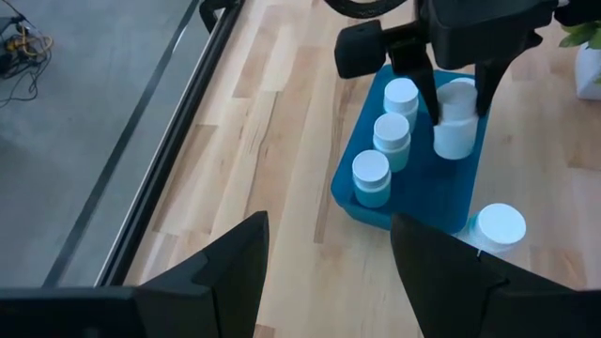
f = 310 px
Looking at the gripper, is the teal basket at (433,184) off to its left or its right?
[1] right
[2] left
1
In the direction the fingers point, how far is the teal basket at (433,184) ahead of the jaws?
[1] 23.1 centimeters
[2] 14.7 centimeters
1
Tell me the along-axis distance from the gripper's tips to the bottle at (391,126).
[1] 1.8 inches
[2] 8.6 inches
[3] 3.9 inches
2
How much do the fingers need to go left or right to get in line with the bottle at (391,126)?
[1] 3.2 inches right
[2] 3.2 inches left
1
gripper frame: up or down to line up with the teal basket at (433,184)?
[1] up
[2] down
2
